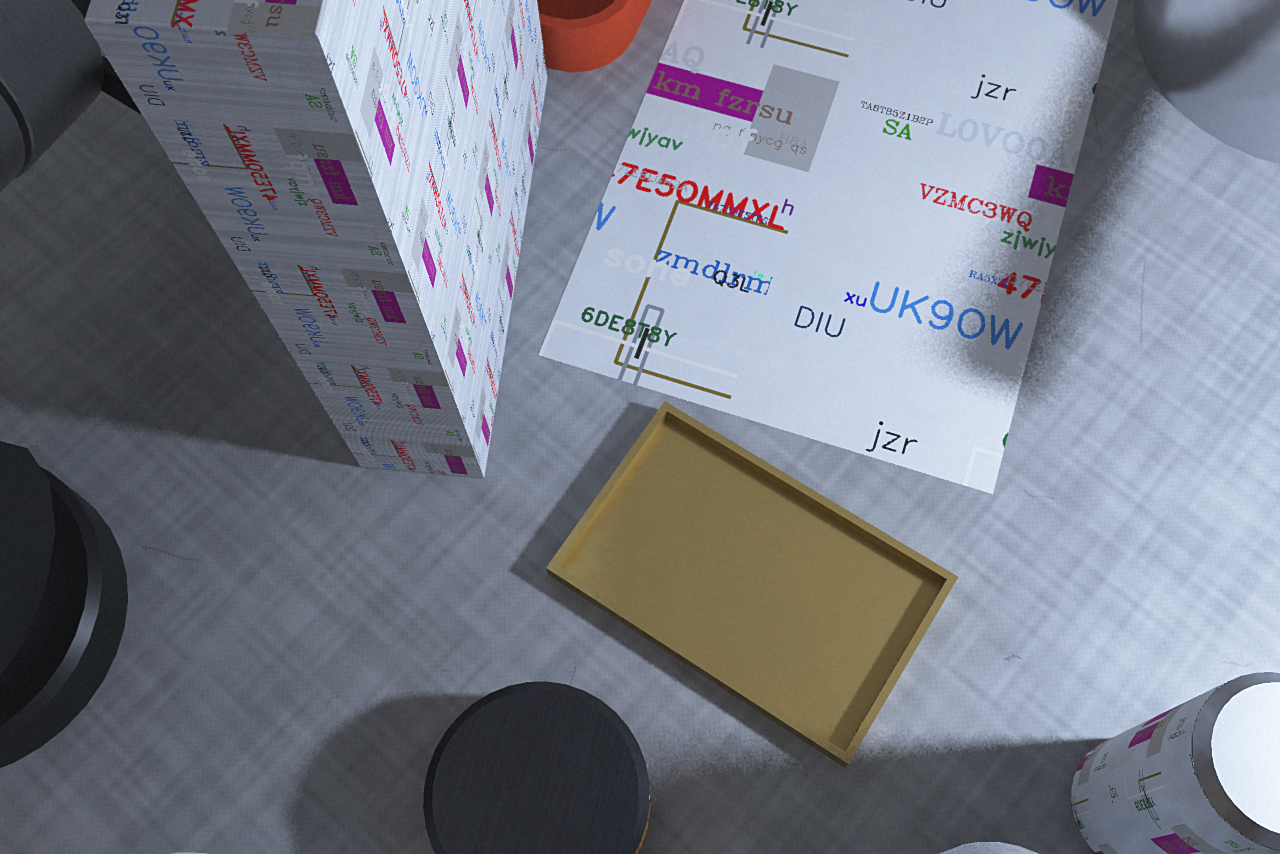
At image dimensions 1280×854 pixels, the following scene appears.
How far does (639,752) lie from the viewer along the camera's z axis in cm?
48.7

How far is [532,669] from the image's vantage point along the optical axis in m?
0.532

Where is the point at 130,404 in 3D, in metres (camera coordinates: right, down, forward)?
(-0.229, -0.010, 0.580)

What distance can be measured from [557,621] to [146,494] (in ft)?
0.624

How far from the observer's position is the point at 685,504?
1.819ft

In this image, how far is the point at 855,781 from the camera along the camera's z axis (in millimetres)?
512

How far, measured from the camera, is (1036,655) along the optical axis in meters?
0.530

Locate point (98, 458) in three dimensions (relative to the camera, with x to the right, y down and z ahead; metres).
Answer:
(-0.240, 0.014, 0.570)

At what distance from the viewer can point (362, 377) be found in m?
0.473

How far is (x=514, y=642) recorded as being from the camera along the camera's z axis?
0.536m

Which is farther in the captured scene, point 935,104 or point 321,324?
point 935,104

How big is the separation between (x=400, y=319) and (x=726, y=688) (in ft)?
0.678

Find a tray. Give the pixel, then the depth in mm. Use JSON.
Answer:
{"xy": [754, 581], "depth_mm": 541}

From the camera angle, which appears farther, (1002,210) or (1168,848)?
(1002,210)

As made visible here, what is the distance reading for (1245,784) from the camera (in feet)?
1.248

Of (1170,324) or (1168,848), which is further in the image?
(1170,324)

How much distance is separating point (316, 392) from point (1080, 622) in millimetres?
323

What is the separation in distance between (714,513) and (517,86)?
8.02 inches
